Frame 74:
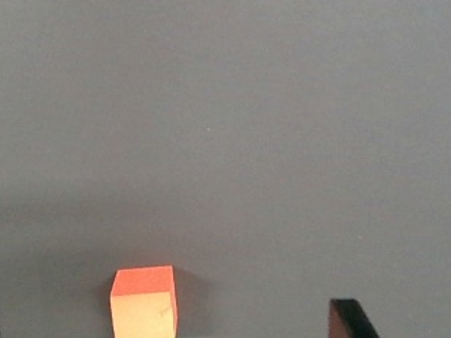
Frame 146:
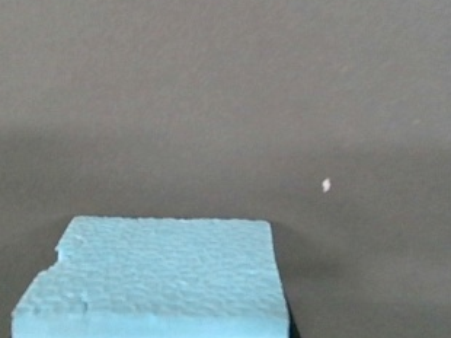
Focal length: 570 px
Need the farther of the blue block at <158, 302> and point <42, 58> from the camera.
point <42, 58>
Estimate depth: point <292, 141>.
around 17 cm
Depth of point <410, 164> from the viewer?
around 17 cm
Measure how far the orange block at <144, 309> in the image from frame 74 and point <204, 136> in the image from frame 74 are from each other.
around 18 cm
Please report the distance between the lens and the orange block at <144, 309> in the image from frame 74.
around 57 cm
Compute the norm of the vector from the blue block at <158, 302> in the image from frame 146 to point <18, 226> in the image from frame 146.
around 7 cm
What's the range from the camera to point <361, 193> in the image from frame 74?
around 62 cm
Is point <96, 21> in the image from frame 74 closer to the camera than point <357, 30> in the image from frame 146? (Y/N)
N
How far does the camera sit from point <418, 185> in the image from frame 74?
around 62 cm
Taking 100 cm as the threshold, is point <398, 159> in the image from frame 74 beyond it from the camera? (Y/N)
N
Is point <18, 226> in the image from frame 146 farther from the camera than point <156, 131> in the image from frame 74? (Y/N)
N
